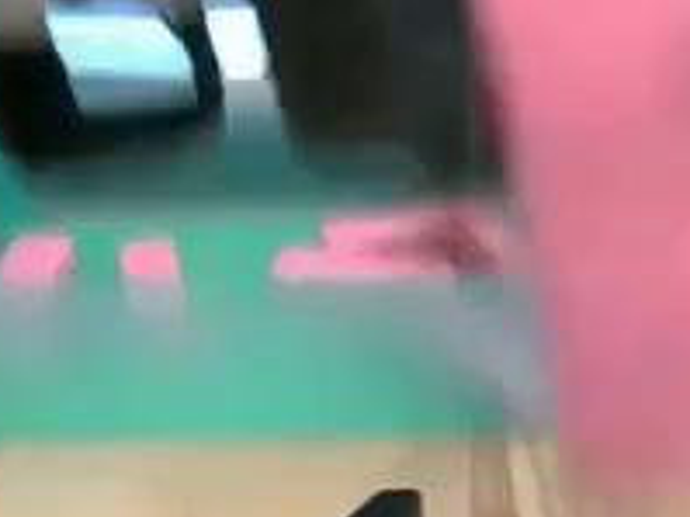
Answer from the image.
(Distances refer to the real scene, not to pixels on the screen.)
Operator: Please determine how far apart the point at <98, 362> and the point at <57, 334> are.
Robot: about 1.6 cm
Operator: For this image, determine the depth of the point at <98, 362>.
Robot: about 39.5 cm
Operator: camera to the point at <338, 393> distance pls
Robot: about 39.5 cm
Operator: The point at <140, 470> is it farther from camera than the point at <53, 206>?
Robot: no
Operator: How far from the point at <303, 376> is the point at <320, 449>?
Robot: about 2.8 cm
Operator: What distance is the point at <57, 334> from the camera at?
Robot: about 39.0 cm
